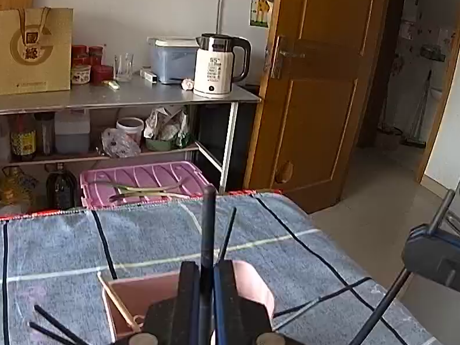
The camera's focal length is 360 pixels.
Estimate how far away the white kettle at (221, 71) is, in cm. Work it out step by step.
Actual size ≈ 22.9 cm
Opposite edges: (220, 95), (224, 35)
Size in the image = √((224 - 220)² + (95 - 35)²) = 60 px
Distance from the camera = focal length · actual size / size in the image = 360 · 22.9 / 60 = 137.4 cm
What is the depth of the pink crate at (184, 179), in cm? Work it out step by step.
Actual size ≈ 53.0 cm
Opposite edges: (82, 190), (204, 176)
Size in the image = √((204 - 82)² + (190 - 176)²) = 123 px
Distance from the camera = focal length · actual size / size in the image = 360 · 53.0 / 123 = 155.1 cm
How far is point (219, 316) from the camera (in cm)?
8.9
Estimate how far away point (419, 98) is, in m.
3.471
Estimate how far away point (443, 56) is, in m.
3.167
